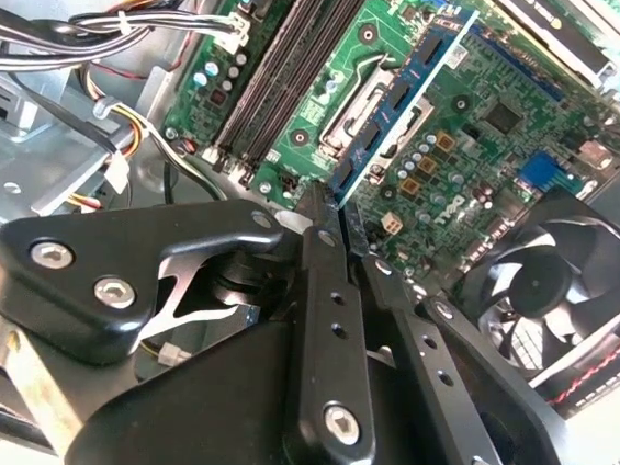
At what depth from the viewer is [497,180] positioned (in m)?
0.311

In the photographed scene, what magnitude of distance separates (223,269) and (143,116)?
0.212 m

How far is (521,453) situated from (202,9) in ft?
0.881

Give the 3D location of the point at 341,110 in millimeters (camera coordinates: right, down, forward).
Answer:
(20, -77, 278)

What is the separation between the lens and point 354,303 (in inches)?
3.86

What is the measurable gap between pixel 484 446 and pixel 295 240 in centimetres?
7.1

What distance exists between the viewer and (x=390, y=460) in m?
0.071

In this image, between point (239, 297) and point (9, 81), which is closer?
point (239, 297)

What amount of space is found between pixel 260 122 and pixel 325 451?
0.803 ft

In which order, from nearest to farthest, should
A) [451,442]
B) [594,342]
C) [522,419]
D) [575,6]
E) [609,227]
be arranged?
1. [451,442]
2. [522,419]
3. [594,342]
4. [609,227]
5. [575,6]

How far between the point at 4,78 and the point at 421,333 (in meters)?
0.223

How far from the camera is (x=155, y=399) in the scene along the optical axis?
0.063m

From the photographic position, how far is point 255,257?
0.111m

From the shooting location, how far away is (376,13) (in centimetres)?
25.5

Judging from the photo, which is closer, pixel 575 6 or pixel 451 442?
pixel 451 442

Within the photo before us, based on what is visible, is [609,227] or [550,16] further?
[609,227]

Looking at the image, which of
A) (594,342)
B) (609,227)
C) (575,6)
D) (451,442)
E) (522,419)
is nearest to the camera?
(451,442)

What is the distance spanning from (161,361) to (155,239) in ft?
0.696

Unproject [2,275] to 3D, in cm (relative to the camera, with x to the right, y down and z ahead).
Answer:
(-5.0, 0.7, 6.8)

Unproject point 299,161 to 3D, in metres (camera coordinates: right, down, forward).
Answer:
(-0.008, -0.048, 0.299)

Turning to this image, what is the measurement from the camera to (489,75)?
0.902ft

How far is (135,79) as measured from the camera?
0.281m

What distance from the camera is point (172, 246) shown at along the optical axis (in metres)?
0.091
